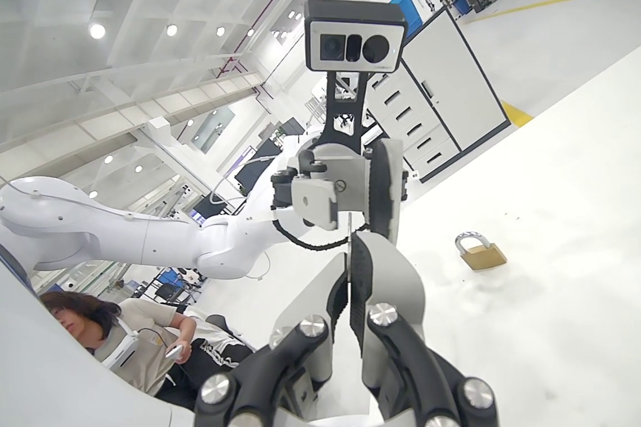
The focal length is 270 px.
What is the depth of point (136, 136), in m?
4.590
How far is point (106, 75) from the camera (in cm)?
393.7
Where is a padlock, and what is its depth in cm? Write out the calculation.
Position in the image: (481, 257)
Edge pixels: (466, 262), (489, 242)
Span in the image = √((489 - 466)² + (262 - 242)²) = 30 px
True span ≈ 3.9 cm
Depth = focal length · true span / span in the image = 270 · 3.9 / 30 = 35.1 cm
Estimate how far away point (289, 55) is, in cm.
565.9
